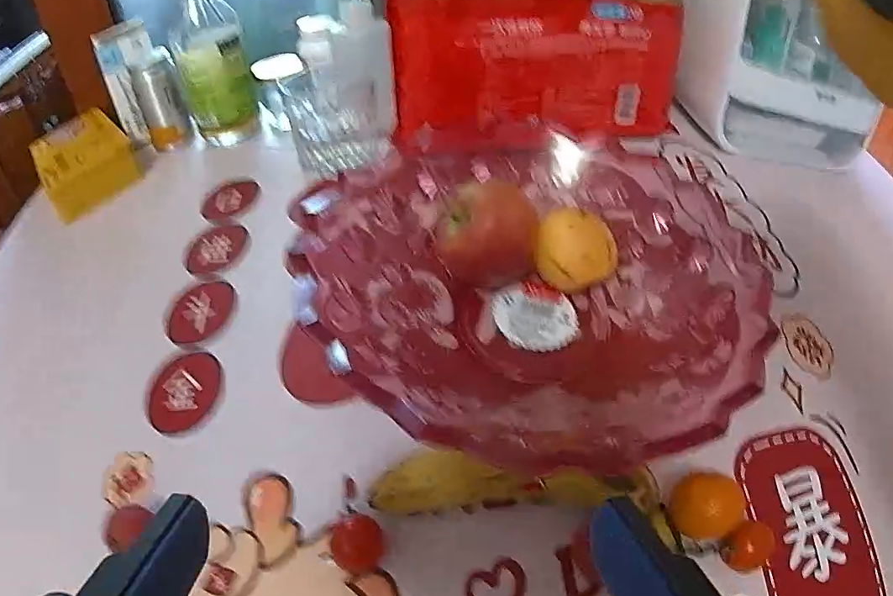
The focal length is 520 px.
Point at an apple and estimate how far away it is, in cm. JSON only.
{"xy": [487, 230], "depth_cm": 29.0}
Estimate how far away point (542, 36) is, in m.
0.348
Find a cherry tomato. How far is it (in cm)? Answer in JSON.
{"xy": [748, 549], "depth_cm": 19.8}
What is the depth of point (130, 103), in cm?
48.0
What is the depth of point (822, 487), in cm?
22.8
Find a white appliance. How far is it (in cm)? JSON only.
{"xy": [763, 82], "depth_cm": 34.4}
